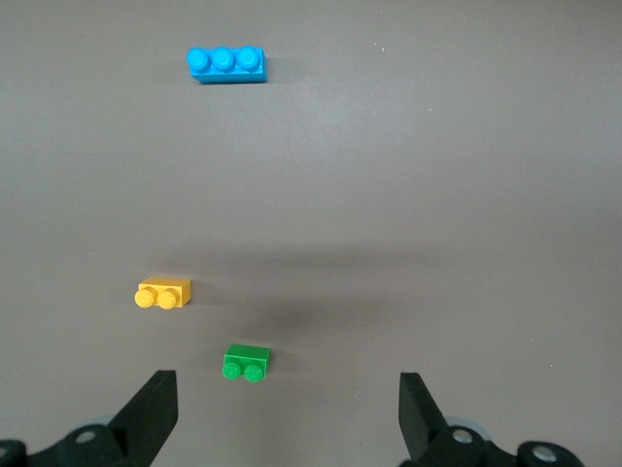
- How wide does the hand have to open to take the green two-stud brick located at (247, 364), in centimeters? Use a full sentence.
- A gripper closing on the green two-stud brick located at (247, 364) needs an opening of about 6.3 cm.
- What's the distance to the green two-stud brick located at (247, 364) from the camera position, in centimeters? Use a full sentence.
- The green two-stud brick located at (247, 364) has a depth from the camera of 54.4 cm.
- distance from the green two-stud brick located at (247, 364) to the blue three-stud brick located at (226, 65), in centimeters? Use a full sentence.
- distance from the green two-stud brick located at (247, 364) to the blue three-stud brick located at (226, 65) is roughly 40.6 cm
